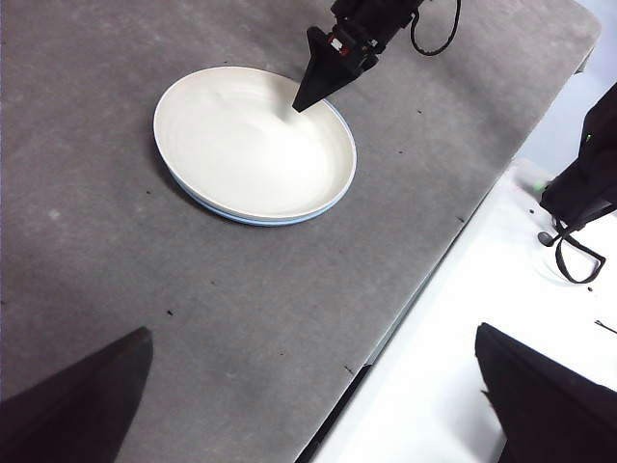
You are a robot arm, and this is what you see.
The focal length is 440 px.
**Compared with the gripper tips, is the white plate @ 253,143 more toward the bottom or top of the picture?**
top

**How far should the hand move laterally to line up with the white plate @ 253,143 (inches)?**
2.7 inches left

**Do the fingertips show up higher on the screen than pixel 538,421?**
yes

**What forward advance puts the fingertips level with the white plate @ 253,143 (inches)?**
14.4 inches

